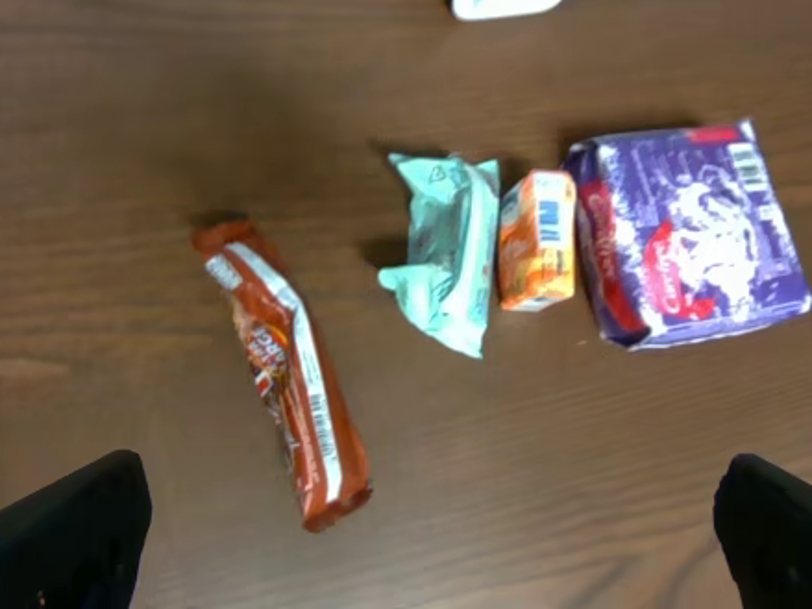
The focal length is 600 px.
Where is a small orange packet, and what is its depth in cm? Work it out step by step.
Location: (537, 239)
Edges: (536, 171), (536, 310)
Span in pixels = 310 - 171 = 139 px
Physical span ≈ 7.9 cm
Depth = focal length · physical span / span in pixels = 600 · 7.9 / 139 = 34.1 cm
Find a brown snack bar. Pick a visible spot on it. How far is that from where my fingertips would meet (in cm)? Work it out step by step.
Where the fingertips would meet: at (422, 489), depth ≈ 9.5 cm
Brown snack bar: at (282, 339), depth ≈ 32.0 cm
Ahead = object depth - fingertip depth = 32.0 - 9.5 = 22.5 cm
Right of the fingertips ≈ -7.7 cm
Down from the fingertips ≈ -0.1 cm
Total distance = √(ahead² + right² + down²) = √(22.5² + (-7.7)² + (-0.1)²) = 23.8 cm
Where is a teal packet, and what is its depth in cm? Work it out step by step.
Location: (442, 284)
Edges: (431, 336), (446, 157)
Span in pixels = √((446 - 431)² + (336 - 157)²) = 180 px
Physical span ≈ 10.2 cm
Depth = focal length · physical span / span in pixels = 600 · 10.2 / 180 = 34.0 cm
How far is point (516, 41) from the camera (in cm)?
43.0
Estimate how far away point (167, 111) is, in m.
0.364
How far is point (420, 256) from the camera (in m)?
0.352
